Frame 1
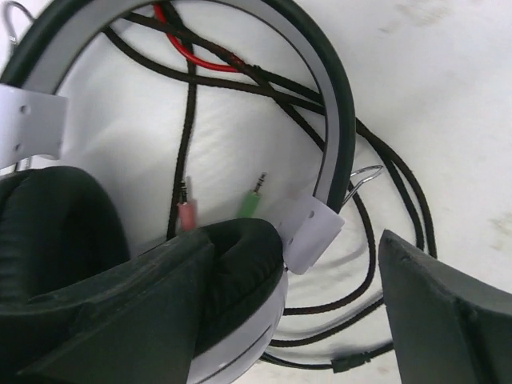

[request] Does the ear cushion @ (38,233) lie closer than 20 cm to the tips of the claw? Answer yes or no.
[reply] yes
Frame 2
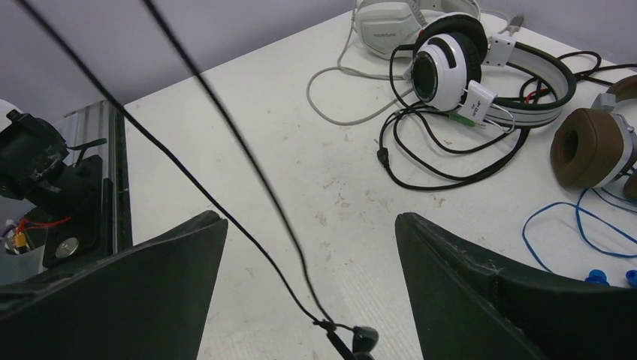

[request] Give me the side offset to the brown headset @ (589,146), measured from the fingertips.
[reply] Should be 26.4 cm to the right.
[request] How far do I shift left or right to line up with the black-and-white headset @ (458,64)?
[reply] Probably 17.3 cm to the right.
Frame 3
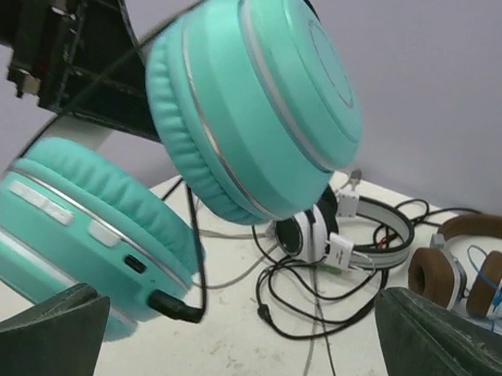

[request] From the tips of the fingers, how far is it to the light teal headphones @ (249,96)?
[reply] approx 6.0 cm
